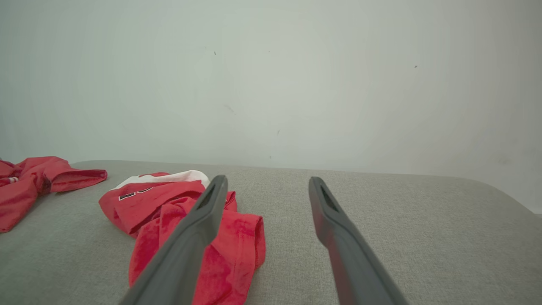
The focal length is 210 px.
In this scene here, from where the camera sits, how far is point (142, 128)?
74.8cm

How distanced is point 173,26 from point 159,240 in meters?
0.64

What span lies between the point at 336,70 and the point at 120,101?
0.73m

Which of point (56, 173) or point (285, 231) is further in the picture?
point (56, 173)

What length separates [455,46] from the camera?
0.49m

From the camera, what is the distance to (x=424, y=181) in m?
0.40

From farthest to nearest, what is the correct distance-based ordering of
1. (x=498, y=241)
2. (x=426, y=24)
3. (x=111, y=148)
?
1. (x=111, y=148)
2. (x=426, y=24)
3. (x=498, y=241)

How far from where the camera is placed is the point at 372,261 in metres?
0.06

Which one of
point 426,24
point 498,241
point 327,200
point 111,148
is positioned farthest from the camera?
point 111,148

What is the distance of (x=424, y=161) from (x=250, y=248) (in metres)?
0.68

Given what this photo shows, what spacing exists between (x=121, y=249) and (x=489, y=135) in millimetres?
911

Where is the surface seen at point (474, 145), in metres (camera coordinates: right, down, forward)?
(0.614, -0.070, 0.592)

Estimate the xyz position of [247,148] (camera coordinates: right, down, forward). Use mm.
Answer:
(-79, -72, 719)

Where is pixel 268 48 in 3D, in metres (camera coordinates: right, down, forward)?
(-0.004, -0.334, 0.569)

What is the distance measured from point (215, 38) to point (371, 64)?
0.44 metres

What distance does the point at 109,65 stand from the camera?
0.66 m

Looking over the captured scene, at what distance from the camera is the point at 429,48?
1.655 feet

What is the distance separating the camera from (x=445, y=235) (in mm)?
260

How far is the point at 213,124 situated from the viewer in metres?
0.70

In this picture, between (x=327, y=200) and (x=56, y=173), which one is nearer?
(x=327, y=200)

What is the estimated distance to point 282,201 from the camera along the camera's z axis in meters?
0.33

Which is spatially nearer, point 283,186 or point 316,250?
point 316,250

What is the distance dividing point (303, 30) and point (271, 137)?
310 mm
